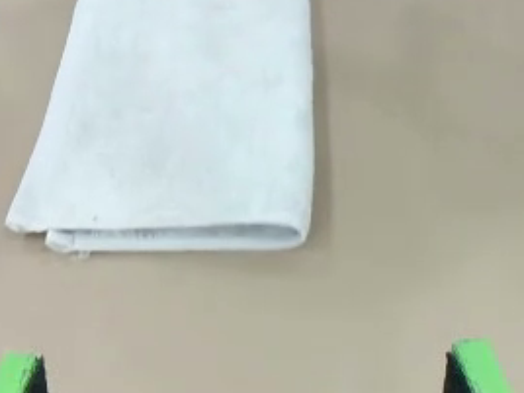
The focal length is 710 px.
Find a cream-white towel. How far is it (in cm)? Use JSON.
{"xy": [188, 71], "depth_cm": 47.1}
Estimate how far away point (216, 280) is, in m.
0.383
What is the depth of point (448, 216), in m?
0.398
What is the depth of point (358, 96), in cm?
45.2
